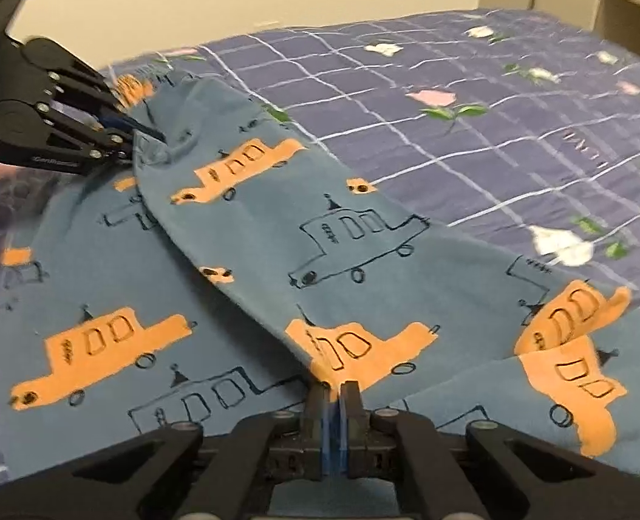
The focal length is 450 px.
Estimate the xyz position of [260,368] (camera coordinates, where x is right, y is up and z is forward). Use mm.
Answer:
(-25, -45, 183)

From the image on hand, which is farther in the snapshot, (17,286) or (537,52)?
(537,52)

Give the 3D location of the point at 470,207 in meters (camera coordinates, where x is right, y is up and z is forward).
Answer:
(0.100, 0.036, 0.287)

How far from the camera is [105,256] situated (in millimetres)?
241

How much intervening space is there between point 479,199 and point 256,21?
1.299 metres

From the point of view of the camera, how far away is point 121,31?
1119mm

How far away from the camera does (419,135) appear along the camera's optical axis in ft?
1.171

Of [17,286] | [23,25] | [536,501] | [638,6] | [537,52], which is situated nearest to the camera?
[536,501]

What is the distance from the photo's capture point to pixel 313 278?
0.224 meters

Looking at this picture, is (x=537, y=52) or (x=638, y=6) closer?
(x=537, y=52)

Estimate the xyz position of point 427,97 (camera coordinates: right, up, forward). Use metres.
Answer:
(0.104, 0.160, 0.413)

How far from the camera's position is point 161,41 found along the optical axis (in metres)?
1.207

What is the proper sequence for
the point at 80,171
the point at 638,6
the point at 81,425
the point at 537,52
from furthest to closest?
1. the point at 638,6
2. the point at 537,52
3. the point at 80,171
4. the point at 81,425

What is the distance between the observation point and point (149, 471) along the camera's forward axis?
0.067 metres

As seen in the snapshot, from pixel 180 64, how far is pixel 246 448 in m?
0.491

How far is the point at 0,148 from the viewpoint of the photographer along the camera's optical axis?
228mm

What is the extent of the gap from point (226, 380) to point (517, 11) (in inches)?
42.04

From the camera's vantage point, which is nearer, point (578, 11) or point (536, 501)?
point (536, 501)

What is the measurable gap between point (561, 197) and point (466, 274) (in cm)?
14.8

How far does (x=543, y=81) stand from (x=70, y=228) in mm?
550

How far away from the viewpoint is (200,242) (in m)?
0.241

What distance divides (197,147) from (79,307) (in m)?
0.156

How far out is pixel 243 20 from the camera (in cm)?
129.6
